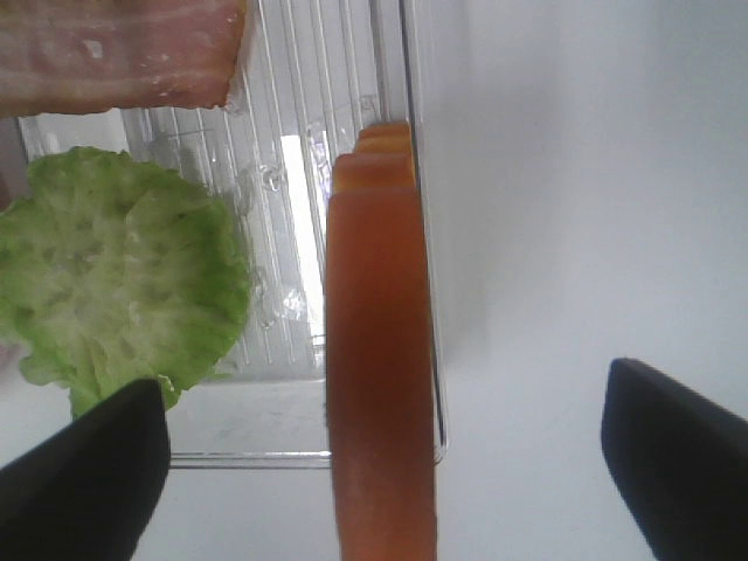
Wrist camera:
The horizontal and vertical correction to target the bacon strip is 10.7 centimeters to the left and 6.5 centimeters up.
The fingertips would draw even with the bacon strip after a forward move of 12.8 centimeters.
